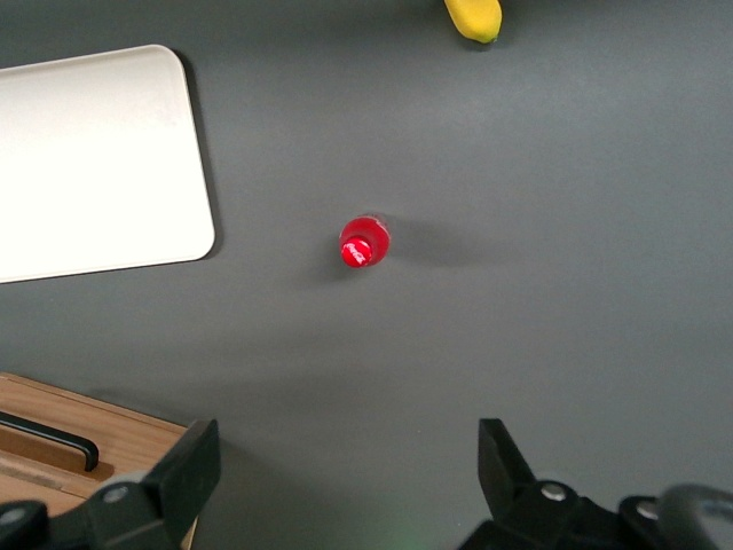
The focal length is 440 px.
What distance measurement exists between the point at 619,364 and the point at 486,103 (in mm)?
381

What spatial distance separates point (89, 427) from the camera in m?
0.60

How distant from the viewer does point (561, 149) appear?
537 millimetres

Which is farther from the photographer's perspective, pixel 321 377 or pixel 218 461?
pixel 321 377

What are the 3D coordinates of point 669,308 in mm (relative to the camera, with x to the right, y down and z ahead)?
(384, 43, 564)

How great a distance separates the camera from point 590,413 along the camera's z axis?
59.6 centimetres

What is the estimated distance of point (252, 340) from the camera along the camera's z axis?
0.60 meters

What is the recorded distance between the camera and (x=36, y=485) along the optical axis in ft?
1.73

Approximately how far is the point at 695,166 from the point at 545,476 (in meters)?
0.45

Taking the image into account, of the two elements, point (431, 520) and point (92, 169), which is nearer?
point (92, 169)

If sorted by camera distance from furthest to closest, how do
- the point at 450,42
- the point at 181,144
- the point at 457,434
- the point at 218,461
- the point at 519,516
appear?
the point at 457,434
the point at 181,144
the point at 450,42
the point at 218,461
the point at 519,516

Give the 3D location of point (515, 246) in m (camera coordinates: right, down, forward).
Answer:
(0.184, -0.037, 0.562)

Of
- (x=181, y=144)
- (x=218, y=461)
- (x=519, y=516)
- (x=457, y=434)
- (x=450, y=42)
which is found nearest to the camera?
(x=519, y=516)

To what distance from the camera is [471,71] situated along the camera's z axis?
0.53 metres

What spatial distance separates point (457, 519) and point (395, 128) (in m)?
0.55

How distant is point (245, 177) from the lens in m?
0.56

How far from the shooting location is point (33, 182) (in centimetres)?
58.2

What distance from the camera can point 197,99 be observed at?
55.0cm

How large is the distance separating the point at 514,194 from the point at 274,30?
0.36m

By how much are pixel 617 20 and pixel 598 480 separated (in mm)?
595

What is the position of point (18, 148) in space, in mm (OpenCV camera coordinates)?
(-464, -168, 575)

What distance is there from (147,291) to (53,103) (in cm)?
26.6

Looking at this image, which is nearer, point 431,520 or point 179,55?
point 179,55
